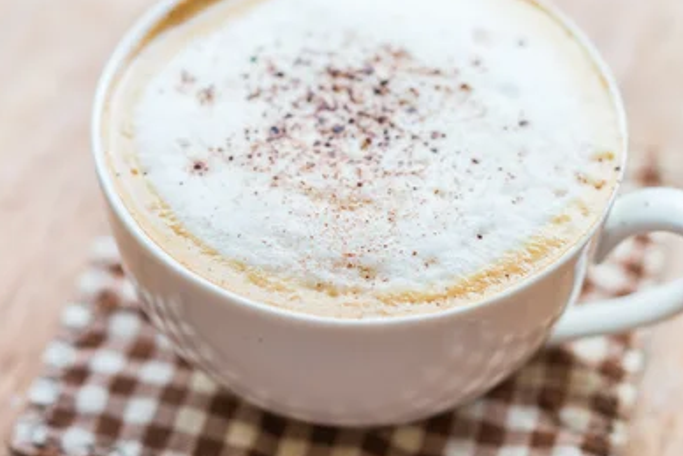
<question>what is distance between the cup handle at pixel (657, 296) and the cappuccino at pixel (363, 134)
Report lengths in meters.</question>
<answer>Around 0.067 meters.</answer>
